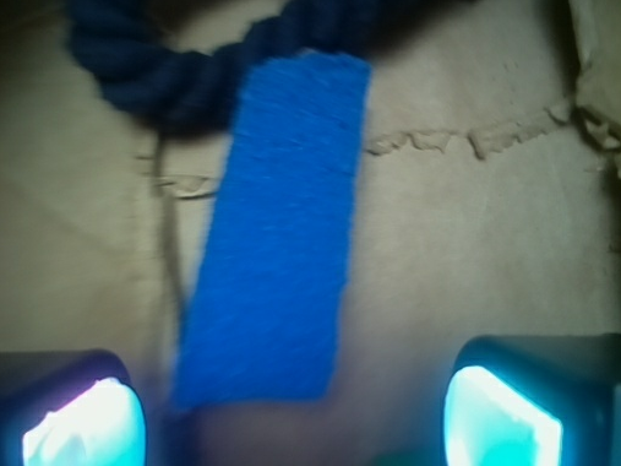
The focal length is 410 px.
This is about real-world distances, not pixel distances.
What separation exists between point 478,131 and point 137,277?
0.090m

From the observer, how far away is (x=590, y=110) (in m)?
0.091

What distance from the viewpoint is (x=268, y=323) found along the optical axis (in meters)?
0.075

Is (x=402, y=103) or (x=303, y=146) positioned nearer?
(x=303, y=146)

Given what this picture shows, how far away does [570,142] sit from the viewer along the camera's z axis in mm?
98

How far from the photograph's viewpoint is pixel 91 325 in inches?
3.64

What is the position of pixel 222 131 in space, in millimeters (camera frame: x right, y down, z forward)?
(-22, -25, 100)

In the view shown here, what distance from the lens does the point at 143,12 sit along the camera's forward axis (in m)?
0.090

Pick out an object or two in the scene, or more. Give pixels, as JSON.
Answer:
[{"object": "rope", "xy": [207, 34]}]

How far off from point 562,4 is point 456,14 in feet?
0.090

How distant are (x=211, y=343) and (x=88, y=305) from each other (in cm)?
4.1

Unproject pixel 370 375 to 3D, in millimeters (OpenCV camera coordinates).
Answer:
(14, 32, 91)

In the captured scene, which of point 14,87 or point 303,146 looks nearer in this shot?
point 303,146

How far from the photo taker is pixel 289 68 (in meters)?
0.082

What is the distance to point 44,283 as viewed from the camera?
94 mm

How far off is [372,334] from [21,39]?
0.124 metres

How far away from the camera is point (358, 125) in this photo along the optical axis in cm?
8.1
